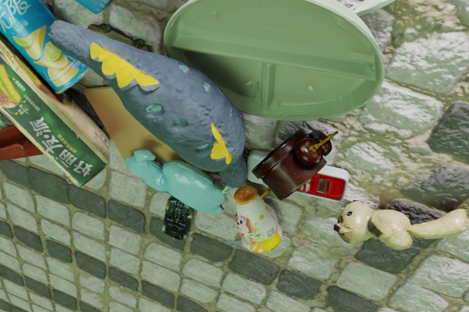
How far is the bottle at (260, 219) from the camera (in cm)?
73.0
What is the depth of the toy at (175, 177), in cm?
74.9
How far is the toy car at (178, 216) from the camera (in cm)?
83.3
